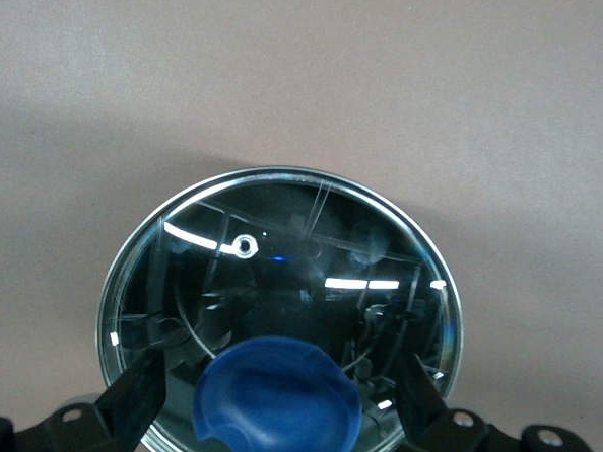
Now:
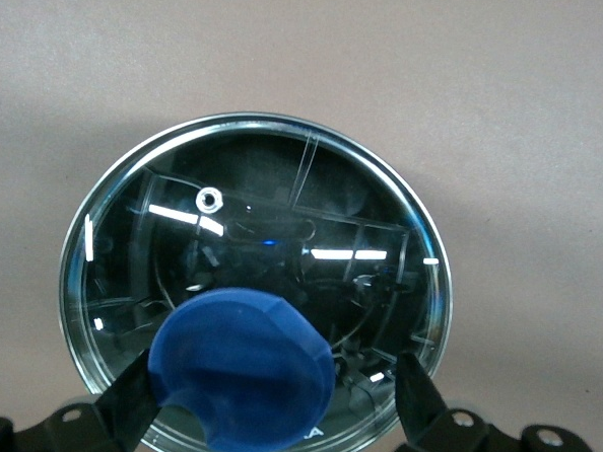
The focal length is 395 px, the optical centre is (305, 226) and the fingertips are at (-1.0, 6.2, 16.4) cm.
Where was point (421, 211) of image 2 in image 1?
[431, 248]
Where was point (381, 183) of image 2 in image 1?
[392, 222]
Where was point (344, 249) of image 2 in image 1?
[358, 279]
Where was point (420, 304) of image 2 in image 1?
[429, 332]
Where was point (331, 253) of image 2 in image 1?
[345, 283]
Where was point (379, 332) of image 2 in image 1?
[388, 361]
